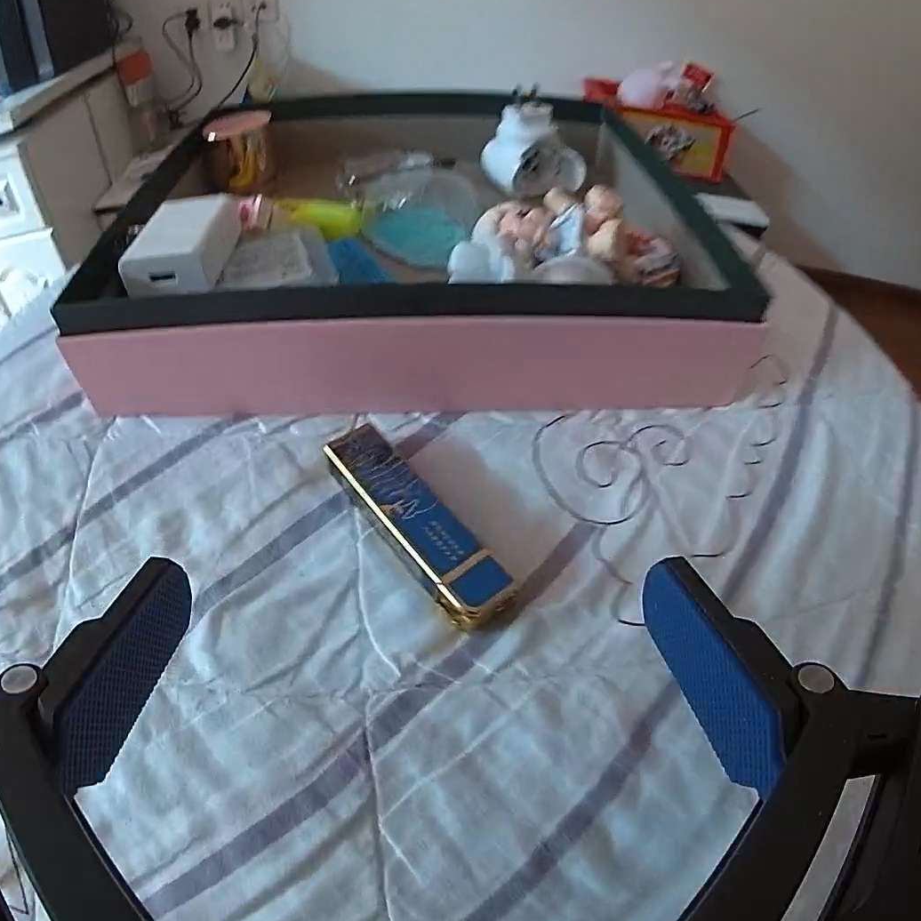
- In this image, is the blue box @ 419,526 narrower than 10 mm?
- no
